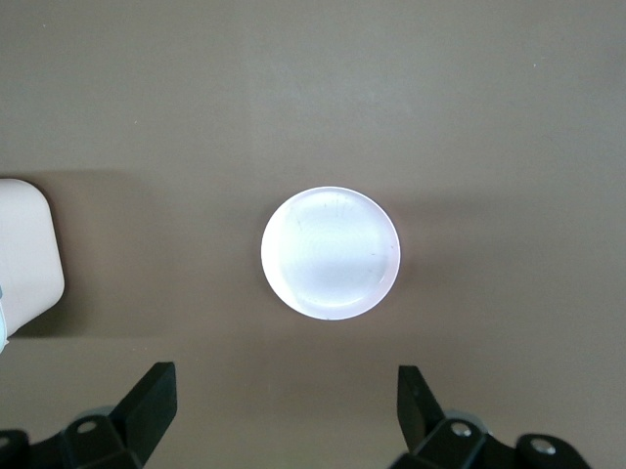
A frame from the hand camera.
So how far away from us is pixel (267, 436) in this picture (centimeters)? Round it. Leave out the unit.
60
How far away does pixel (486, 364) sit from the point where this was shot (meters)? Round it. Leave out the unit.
0.53
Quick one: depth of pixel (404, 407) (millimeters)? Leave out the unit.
142
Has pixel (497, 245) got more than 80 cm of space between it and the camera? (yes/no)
No.
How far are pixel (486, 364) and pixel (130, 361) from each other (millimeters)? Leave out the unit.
538
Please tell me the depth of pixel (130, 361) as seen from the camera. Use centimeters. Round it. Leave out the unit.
59
